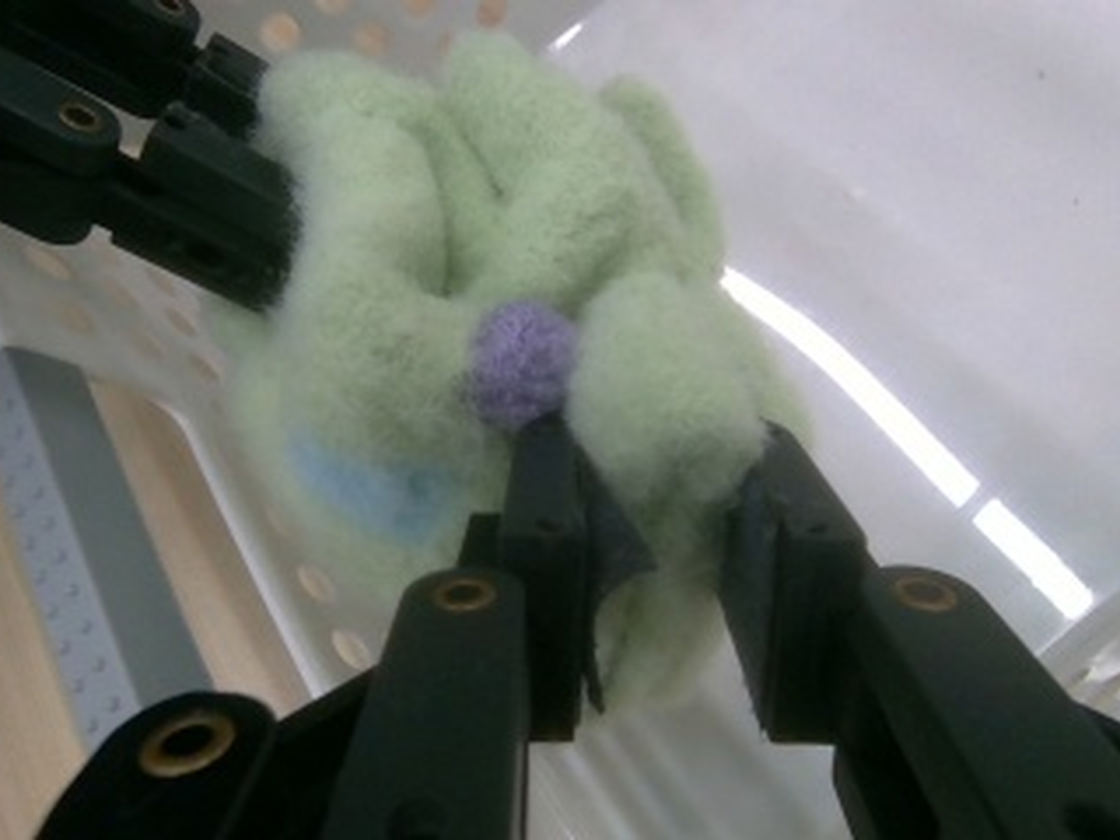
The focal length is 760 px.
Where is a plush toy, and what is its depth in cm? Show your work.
Pixel: (502, 295)
Edges: (294, 264), (759, 447)
Apparent size = sqrt((759 - 294)**2 + (447 - 264)**2) = 500 px
Physical size ~ 5.8 cm
Distance = focal length * physical size / apparent size = 760 * 5.8 / 500 = 8.8 cm
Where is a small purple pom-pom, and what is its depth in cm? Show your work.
Pixel: (530, 337)
Edges: (525, 302), (525, 425)
Apparent size = 425 - 302 = 123 px
Physical size ~ 1.4 cm
Distance = focal length * physical size / apparent size = 760 * 1.4 / 123 = 8.7 cm
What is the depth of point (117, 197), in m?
0.088
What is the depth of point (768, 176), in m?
0.183
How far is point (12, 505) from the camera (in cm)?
11.1
